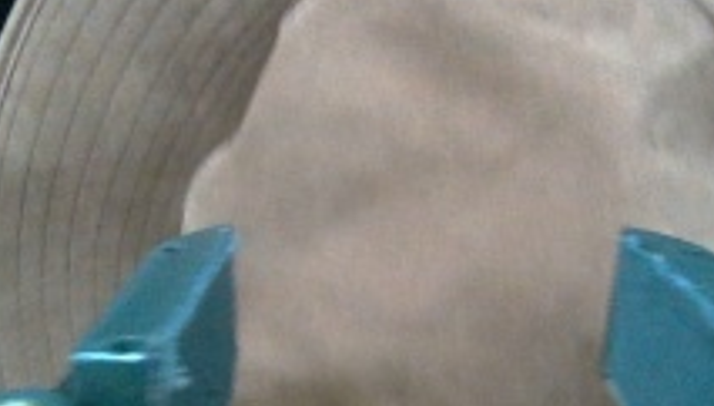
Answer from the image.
Let me know the depth of the point at (417,15). Measure in m.
Answer:
0.171m
Which of these is closer to the viewer: the point at (78,216) or the point at (390,229)?
Answer:
the point at (390,229)
Which has the larger distance to the camera, the point at (517,28) or the point at (172,65)?
Answer:
the point at (172,65)
please estimate depth for the point at (55,310)
Measure in m.
Answer:
0.243m
What's the distance to the point at (672,357) from the camera position? Measure in m.
Answer:
0.088m
Kindly provide the distance between the point at (672,357) and the point at (517,28). Measure in m.
Answer:
0.096m
